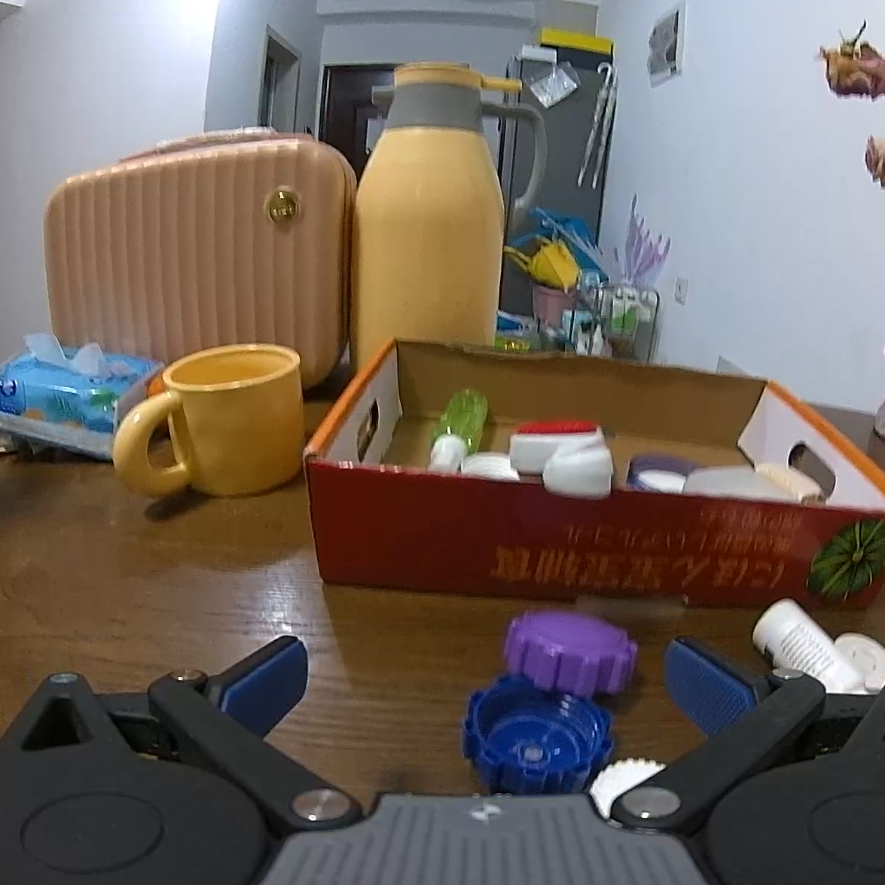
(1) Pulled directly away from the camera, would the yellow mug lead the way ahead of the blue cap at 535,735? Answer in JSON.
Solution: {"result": "yes"}
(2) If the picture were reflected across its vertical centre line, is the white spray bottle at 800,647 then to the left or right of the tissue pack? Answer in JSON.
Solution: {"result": "left"}
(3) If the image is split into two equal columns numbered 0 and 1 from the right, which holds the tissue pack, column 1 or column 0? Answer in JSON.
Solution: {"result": "column 1"}
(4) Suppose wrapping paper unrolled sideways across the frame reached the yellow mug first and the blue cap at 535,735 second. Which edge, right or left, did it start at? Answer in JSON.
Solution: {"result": "left"}
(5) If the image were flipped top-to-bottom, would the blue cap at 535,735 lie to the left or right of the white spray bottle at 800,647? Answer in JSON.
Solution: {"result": "left"}
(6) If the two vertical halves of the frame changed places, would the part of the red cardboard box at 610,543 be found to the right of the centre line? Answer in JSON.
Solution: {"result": "no"}
